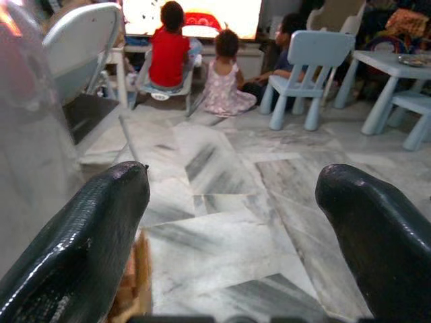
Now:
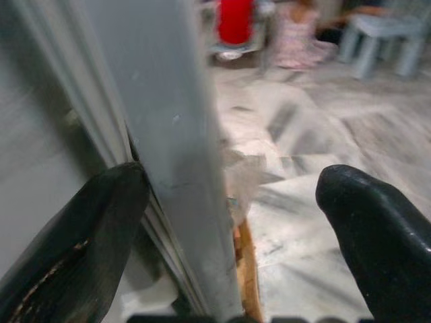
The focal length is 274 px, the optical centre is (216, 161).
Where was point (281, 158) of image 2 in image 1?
[193, 196]
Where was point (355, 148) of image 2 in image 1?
[263, 190]
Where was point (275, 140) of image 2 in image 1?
[190, 179]
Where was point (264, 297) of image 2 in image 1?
out of view
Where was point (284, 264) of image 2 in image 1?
[180, 303]
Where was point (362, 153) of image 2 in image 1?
[268, 195]
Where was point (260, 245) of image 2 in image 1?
[160, 284]
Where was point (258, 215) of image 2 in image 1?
[162, 252]
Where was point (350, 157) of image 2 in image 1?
[257, 197]
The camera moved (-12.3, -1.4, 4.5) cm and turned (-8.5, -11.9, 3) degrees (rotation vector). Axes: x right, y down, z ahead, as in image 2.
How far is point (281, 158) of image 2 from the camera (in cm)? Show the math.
In image 1: (193, 196)
Lens distortion: small
Without the rotation = (193, 196) rotated by (8.5, 11.9, -3) degrees = (251, 155)
Parallax in x = 251 − 281 = -30 px
Pixels from centre = 251 − 216 = 35 px
Depth = (focal length × move right − pixels from centre × move ahead) / parallax = (274 × (-12.3) − 35 × 4.5) / (-30) = (-3370.2 − 157.5) / (-30) = -3527.7 / (-30) = 117.6 cm
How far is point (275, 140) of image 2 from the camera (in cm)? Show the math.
In image 1: (190, 179)
Lens distortion: small
Without the rotation = (190, 179) rotated by (8.5, 11.9, -3) degrees = (247, 138)
Parallax in x = 247 − 275 = -28 px
Pixels from centre = 247 − 216 = 31 px
Depth = (focal length × move right − pixels from centre × move ahead) / parallax = (274 × (-12.3) − 31 × 4.5) / (-28) = (-3370.2 − 139.5) / (-28) = -3509.7 / (-28) = 125.3 cm
